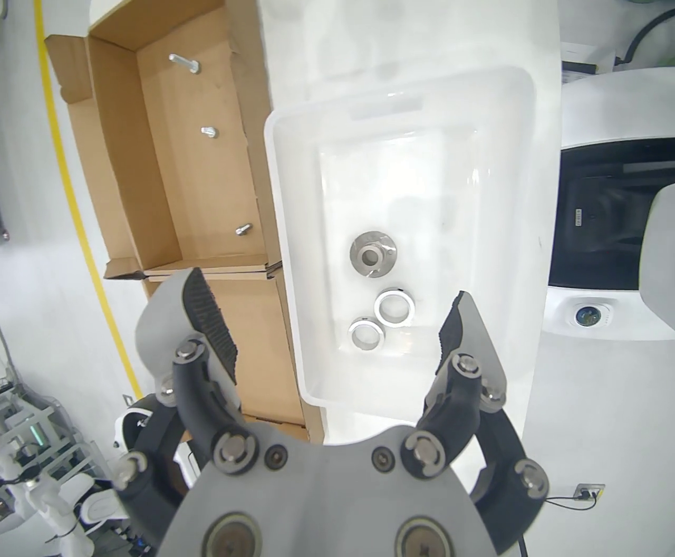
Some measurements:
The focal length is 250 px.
- how far apart the metal flange at (373, 255) and the surface at (177, 103)
- ~33.5 cm
- Is it the case that the surface at (102, 448) is closer to the camera than the metal flange at (373, 255)? Yes or no?
- No
- How much depth separates the surface at (365, 80) from the surface at (61, 305)?
- ~161.1 cm
- What's the z-distance of the surface at (486, 495) from the camera?
- ~6.1 cm
- Say the depth of the surface at (567, 385).
- ~90.7 cm
- What is the depth value of the surface at (177, 103)?
- ~32.7 cm
